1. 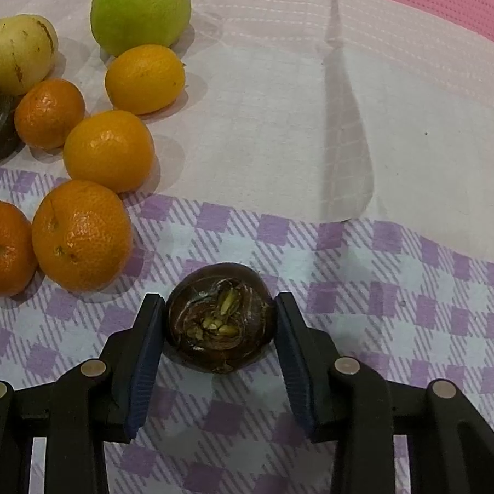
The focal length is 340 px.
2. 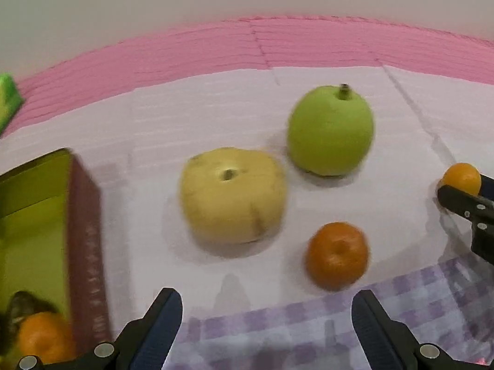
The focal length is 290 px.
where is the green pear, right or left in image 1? left
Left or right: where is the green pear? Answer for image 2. right
